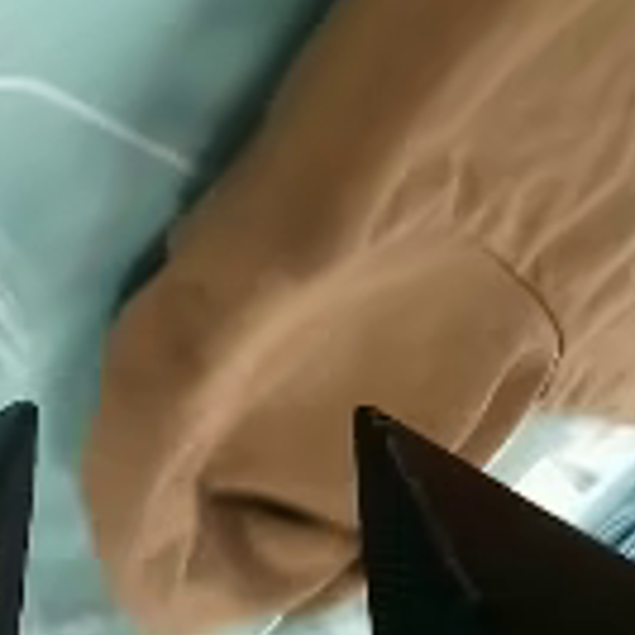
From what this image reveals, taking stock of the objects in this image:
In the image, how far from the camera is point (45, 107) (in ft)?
0.53

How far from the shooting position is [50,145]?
0.17 metres

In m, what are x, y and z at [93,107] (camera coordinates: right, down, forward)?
(-0.033, -0.031, 0.168)

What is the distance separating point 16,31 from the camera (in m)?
0.15

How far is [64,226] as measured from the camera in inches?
7.23

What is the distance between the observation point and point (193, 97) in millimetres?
181

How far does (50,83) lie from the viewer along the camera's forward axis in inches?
6.27

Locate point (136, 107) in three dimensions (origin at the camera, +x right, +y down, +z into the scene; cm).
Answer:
(-2.8, -3.2, 17.4)

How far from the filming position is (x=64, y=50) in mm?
156

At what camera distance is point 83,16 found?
0.506 feet

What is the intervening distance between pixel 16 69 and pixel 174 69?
2.9cm

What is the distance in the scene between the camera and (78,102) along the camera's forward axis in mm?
166

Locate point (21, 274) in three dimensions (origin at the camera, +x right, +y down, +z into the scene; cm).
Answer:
(-4.9, -0.7, 18.6)
